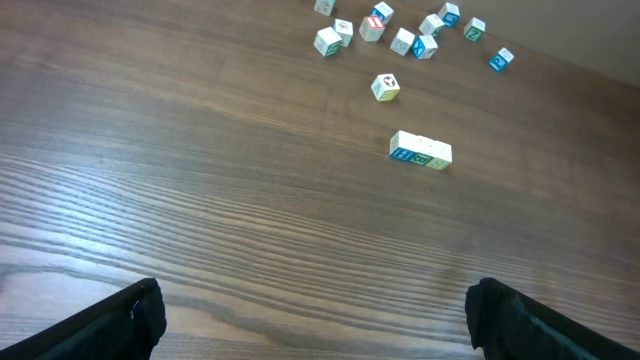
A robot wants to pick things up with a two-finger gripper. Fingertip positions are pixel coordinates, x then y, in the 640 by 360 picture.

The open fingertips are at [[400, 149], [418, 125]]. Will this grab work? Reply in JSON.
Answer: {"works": false, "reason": "finger_hits_object"}

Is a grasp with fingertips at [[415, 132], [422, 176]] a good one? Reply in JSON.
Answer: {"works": true}

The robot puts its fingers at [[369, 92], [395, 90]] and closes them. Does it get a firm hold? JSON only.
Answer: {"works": true}

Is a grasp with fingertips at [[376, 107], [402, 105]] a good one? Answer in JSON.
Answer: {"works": false, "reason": "misses"}

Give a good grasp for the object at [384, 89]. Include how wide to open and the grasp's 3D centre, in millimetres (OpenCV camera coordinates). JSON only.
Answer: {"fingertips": [[375, 74], [387, 109]], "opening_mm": 70, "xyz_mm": [99, -148, 533]}

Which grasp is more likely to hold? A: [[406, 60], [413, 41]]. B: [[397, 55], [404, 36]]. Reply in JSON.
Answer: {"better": "B", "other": "blocked"}

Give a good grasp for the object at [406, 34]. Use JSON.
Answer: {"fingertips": [[387, 38], [412, 51]]}

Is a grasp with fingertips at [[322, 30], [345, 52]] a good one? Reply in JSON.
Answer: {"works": true}

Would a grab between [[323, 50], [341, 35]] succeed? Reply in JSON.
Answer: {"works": false, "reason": "too_narrow"}

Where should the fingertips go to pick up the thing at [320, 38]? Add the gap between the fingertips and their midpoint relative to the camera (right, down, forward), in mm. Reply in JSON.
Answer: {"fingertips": [[323, 24], [358, 47]], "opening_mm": 73, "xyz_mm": [34, -252, 561]}

